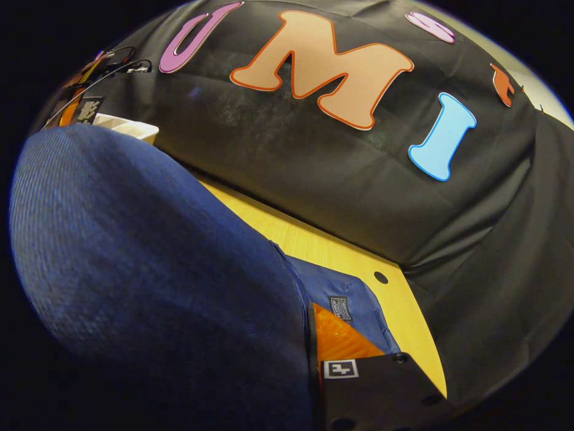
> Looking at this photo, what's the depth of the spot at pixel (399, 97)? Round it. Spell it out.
thirteen inches
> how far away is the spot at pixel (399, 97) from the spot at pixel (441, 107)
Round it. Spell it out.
six inches
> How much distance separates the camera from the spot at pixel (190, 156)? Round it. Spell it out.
nineteen inches
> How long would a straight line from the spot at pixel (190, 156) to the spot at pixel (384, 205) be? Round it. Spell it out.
twenty-two inches
